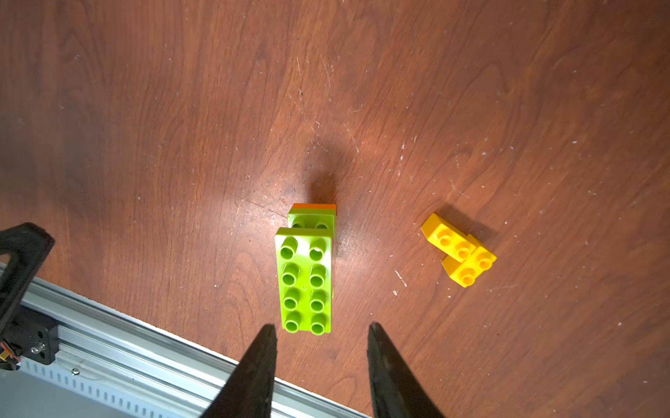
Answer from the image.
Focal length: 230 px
(1) distance the green toy block seen at column 306, row 281 and pixel column 71, row 97
In m, please.
Solution: approx 0.235 m
(2) Is it the green toy block seen at column 306, row 281 or pixel column 549, row 281 that's closer to the camera?
Solution: The green toy block seen at column 306, row 281 is nearer the lens.
(3) How far is pixel column 493, row 91 located from pixel column 140, row 160, in m?
Solution: About 0.274 m, straight-line.
(4) distance pixel column 384, row 307 and pixel column 528, row 384
In m, please.
Solution: They're about 0.168 m apart.
(5) How far off is pixel column 528, row 384 from whoever took this picture, in m?
Solution: Approximately 0.234 m.
(6) Does pixel column 71, row 97 sit beyond the 0.079 m mark from the camera? Answer yes or no.
Solution: yes
(7) How far apart, point to point, are pixel column 549, row 281 and pixel column 216, row 166, in m?
Solution: Around 0.291 m.
(8) Tell me the distance between the camera and pixel column 384, row 307. In m, please.
Solution: It's 0.221 m away.
